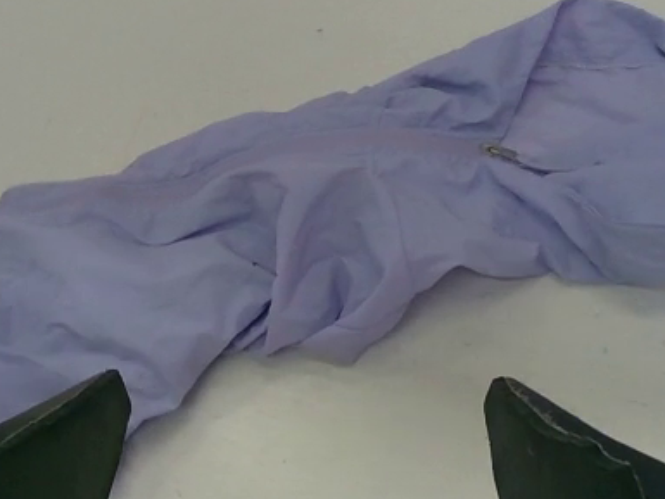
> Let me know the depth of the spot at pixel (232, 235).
It's about 43.6 centimeters away.
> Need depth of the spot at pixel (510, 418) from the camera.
That's 13.1 centimeters.
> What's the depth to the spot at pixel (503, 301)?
Roughly 40.7 centimeters.
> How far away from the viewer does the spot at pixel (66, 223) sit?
Close to 48.1 centimeters.
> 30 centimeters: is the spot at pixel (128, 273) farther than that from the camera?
Yes.
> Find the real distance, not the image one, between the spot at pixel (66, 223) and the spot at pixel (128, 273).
I'd say 7.0 centimeters.
